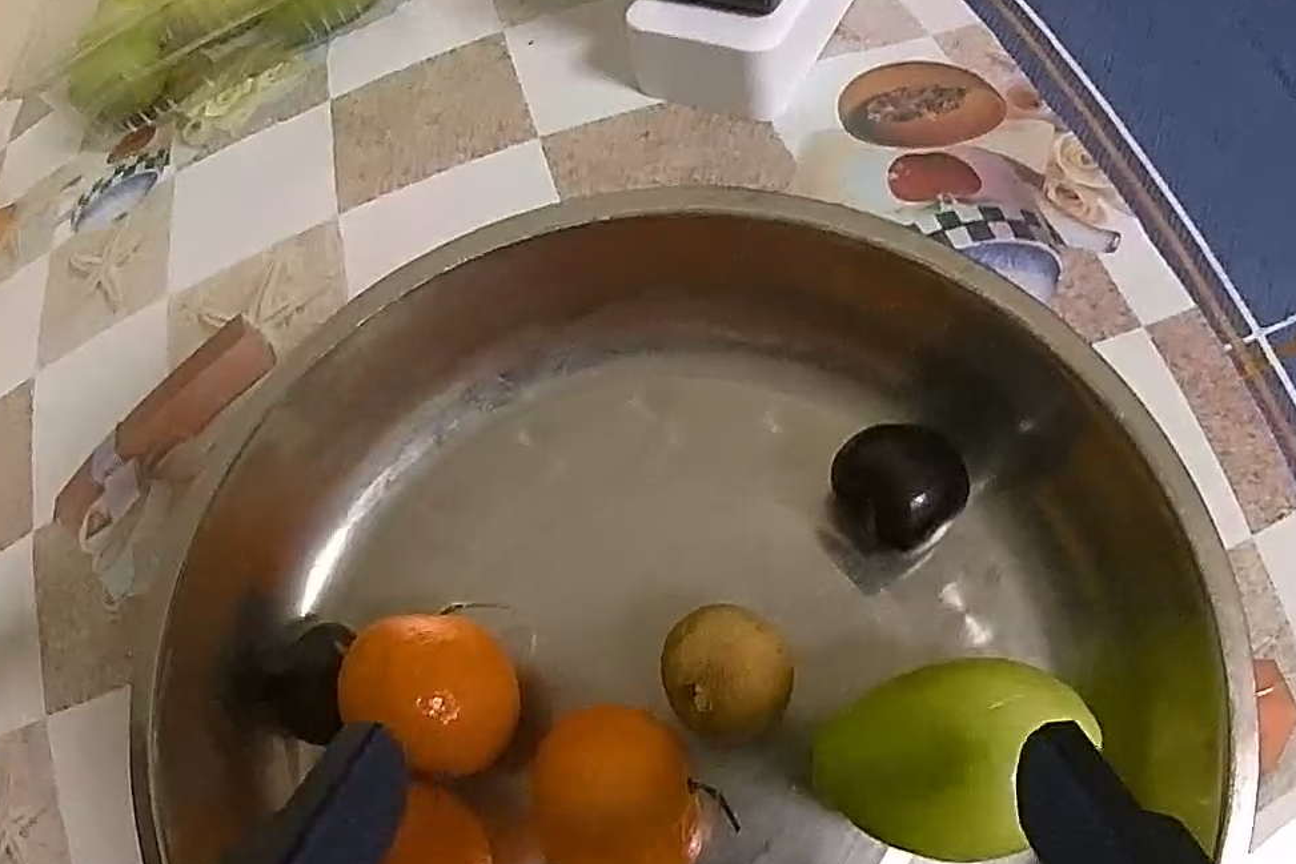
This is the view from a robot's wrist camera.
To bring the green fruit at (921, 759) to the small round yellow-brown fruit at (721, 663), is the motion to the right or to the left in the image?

Left.

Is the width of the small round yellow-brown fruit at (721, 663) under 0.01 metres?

No.

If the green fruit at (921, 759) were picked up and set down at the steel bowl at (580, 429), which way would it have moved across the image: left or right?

Left.

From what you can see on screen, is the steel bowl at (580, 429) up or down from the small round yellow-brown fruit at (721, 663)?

Up.

